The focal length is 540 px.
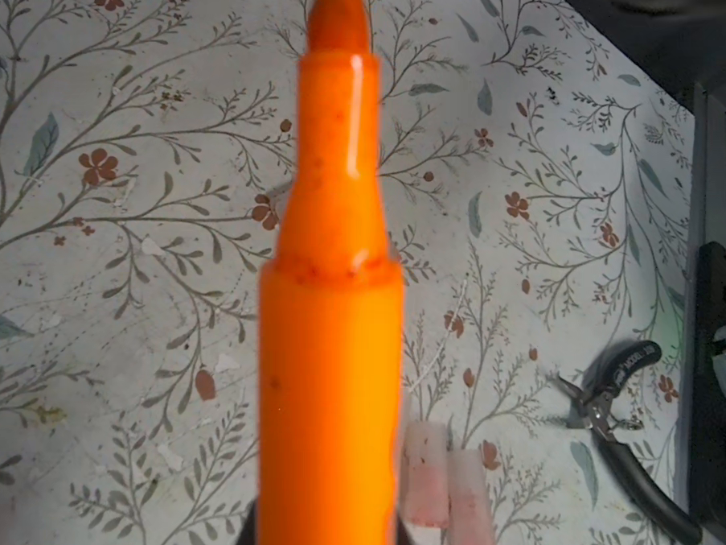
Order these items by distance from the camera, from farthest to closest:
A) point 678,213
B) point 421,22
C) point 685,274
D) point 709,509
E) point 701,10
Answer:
point 678,213, point 685,274, point 421,22, point 709,509, point 701,10

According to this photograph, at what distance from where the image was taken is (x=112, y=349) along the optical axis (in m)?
0.192

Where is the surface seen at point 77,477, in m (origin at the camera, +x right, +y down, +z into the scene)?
(-0.092, 0.061, 0.174)

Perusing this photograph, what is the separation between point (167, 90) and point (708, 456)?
0.336 metres

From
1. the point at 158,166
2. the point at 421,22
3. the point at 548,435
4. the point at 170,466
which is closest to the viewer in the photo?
the point at 170,466

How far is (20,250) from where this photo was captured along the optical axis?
18.7 cm

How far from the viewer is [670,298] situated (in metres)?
0.377

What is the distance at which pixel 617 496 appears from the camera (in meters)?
0.288

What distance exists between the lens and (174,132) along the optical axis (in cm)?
23.5

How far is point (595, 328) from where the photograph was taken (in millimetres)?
328

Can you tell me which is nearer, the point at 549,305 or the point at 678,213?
the point at 549,305

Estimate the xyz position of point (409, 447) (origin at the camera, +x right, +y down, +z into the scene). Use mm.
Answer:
(17, 64, 229)

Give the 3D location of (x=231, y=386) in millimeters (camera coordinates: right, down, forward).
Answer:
(-52, 40, 210)

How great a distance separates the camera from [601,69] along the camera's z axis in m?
0.461

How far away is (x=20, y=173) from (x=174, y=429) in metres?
0.108

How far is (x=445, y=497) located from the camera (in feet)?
0.747

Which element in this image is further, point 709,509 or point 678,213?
point 678,213

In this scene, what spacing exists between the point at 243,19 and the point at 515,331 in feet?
0.702

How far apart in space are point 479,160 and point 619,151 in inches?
5.93

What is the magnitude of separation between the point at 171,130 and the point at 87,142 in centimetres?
3.7

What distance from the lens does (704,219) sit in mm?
442

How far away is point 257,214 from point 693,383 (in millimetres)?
282

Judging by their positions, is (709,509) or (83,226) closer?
(83,226)
